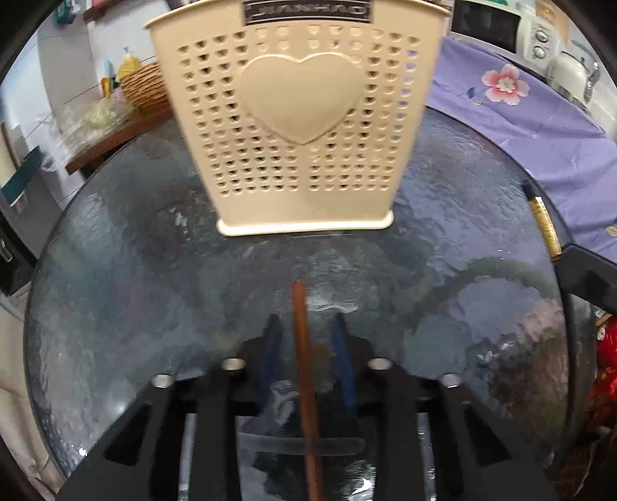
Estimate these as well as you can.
Distance, point (414, 165) to point (400, 390)? (Unit: cm)
Answer:
Approx. 24 centimeters.
Find the depth of point (400, 118). (Unit: cm)
Answer:
Approx. 10 centimeters.
Roughly how much farther back than point (307, 406) is point (435, 276)? (Unit: cm)
Answer:
Approx. 4 centimeters.
How much greater is the camera distance to point (414, 165) than to point (400, 390)? (Unit: cm)
Answer:
Approx. 17 centimeters.
Please report the distance between the lens and point (255, 79). (Unit: cm)
Answer:
Approx. 8 centimeters.
